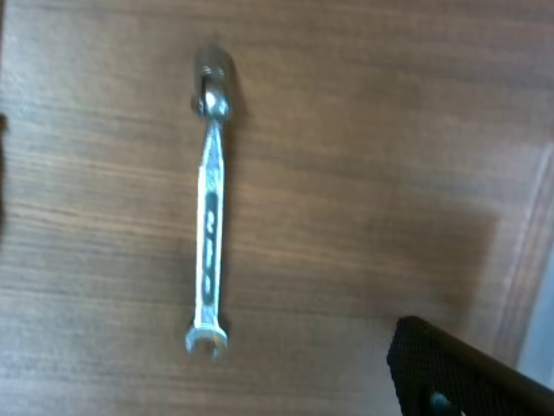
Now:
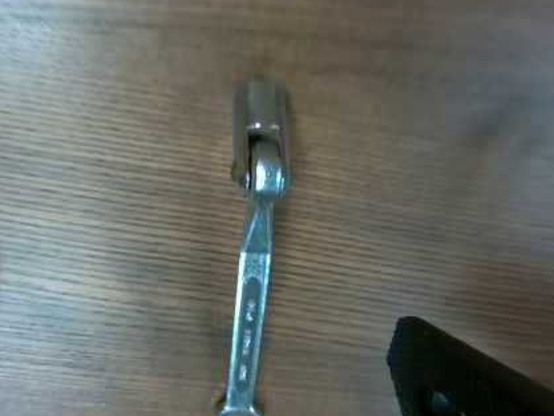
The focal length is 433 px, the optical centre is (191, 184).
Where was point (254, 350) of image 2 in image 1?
[216, 262]
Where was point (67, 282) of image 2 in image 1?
[64, 214]
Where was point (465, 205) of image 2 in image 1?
[371, 146]
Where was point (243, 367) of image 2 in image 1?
[208, 279]
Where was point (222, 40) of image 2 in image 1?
[184, 24]
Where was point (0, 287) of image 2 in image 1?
[11, 220]
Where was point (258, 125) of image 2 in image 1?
[208, 69]
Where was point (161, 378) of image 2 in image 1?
[140, 302]
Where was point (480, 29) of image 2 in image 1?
[363, 17]
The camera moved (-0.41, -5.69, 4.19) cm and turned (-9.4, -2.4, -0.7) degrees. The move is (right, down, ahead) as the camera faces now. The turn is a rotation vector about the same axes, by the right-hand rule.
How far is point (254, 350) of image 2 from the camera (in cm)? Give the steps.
Match in image 1: (216, 262)
Lens distortion: small
Without the rotation = (216, 262) rotated by (9.4, 2.4, 0.7) degrees = (233, 191)
Parallax in y = 191 - 350 = -159 px
Pixels from centre = 191 - 184 = 7 px
Depth = (focal length · move down - pixels from centre · move ahead) / parallax = (433 · (-5.69) - 7 · 4.19) / (-159) = (-2463.77 - 29.33) / (-159) = -2493.1 / (-159) = 15.7 cm
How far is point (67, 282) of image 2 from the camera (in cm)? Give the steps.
Match in image 1: (64, 214)
Lens distortion: small
Without the rotation = (64, 214) rotated by (9.4, 2.4, 0.7) degrees = (83, 141)
Parallax in y = 141 - 282 = -141 px
Pixels from centre = 141 - 184 = -43 px
Depth = (focal length · move down - pixels from centre · move ahead) / parallax = (433 · (-5.69) - (-43) · 4.19) / (-141) = (-2463.77 - (-180.17)) / (-141) = -2283.6 / (-141) = 16.2 cm
